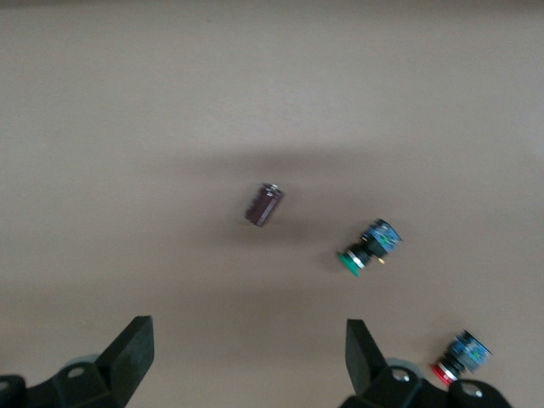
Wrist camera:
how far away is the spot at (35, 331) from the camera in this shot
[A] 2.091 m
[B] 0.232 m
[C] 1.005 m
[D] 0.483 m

D

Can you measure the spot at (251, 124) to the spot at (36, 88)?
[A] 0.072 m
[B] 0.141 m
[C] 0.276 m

C

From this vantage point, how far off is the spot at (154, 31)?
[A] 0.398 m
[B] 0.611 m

A

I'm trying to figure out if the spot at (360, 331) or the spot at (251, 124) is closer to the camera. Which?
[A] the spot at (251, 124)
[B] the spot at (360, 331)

B

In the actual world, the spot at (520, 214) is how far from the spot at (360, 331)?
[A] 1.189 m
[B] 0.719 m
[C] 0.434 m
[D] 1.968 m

C

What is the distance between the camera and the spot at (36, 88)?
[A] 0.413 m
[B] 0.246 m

A

